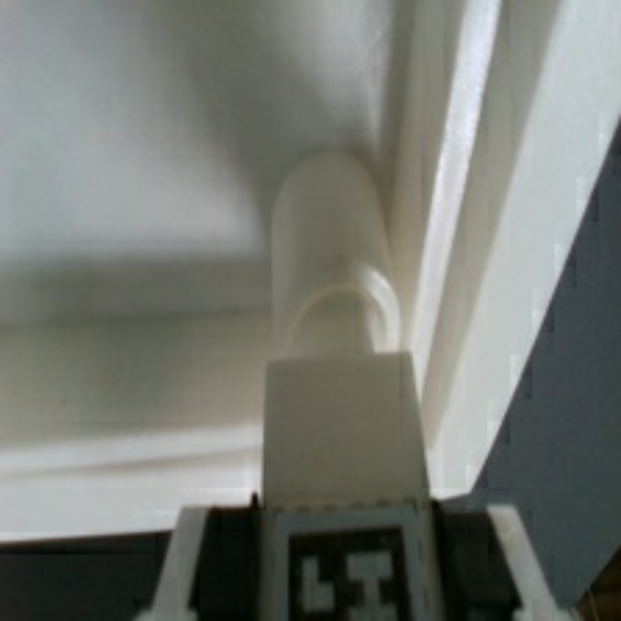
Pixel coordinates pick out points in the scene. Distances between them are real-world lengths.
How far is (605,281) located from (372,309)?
11.6 cm

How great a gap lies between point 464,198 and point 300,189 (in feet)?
0.14

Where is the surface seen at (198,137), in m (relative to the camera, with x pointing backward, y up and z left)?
(-0.115, 0.025, 0.031)

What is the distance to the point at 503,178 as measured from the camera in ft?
0.32

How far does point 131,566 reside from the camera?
0.21m

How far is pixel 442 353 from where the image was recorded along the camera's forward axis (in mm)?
125

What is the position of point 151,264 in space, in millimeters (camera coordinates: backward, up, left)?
(-130, 7, 49)

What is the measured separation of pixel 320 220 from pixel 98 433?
0.07 m

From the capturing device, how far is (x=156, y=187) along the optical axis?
4.70 inches

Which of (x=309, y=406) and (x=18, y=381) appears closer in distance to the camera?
(x=309, y=406)

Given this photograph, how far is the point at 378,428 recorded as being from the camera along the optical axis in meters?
0.08

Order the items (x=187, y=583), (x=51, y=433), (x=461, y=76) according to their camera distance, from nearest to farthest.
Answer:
1. (x=187, y=583)
2. (x=461, y=76)
3. (x=51, y=433)

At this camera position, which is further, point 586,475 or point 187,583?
point 586,475

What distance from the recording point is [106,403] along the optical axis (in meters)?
0.12

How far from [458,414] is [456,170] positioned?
48 millimetres

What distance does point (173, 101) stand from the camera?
110mm

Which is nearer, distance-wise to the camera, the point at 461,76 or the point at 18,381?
the point at 461,76

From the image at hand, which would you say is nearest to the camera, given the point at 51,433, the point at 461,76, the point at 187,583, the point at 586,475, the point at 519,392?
the point at 187,583

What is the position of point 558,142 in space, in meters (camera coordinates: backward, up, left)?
(-0.093, 0.019, -0.052)

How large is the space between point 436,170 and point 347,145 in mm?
26

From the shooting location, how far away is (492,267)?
0.351ft

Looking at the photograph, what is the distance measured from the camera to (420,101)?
0.11m

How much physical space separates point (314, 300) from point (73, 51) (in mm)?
65
